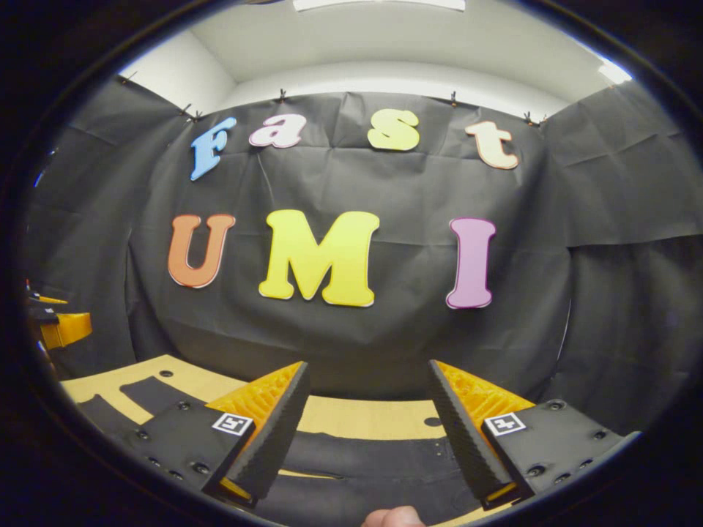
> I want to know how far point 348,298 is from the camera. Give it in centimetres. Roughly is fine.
70 centimetres
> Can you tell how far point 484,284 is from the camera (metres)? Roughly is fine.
0.67 metres
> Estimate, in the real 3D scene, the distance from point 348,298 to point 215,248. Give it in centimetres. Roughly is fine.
50 centimetres
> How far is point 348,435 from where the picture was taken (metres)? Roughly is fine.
0.43 metres
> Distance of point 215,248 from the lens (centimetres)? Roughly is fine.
72 centimetres
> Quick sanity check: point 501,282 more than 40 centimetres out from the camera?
yes
